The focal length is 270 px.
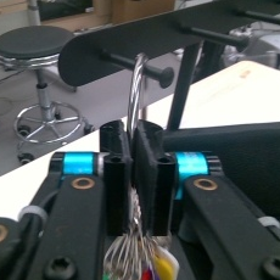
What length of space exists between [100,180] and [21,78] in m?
1.909

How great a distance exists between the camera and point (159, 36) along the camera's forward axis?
0.157 metres

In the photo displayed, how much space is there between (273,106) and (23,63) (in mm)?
754

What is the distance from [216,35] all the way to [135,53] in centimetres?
5.1

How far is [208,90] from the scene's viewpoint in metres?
0.492

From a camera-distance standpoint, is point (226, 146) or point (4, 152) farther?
point (4, 152)

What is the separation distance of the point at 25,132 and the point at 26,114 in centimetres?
15.8

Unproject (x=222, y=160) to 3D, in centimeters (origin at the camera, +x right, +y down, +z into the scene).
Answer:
(7.4, 1.8, 25.3)

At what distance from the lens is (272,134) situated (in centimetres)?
25.9

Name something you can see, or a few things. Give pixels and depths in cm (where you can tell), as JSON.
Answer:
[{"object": "black hook rack", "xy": [165, 36], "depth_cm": 16.1}, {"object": "round-headed peg", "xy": [155, 73]}]

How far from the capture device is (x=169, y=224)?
0.290 ft

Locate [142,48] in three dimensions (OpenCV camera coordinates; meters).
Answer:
(0.001, -0.052, 0.150)

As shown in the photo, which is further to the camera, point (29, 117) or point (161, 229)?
point (29, 117)

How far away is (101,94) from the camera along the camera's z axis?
1.663 meters

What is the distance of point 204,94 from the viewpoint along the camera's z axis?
479mm

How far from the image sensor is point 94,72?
5.20 inches

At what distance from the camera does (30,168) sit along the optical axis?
0.329 metres

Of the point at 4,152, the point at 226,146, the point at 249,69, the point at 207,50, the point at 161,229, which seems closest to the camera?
the point at 161,229
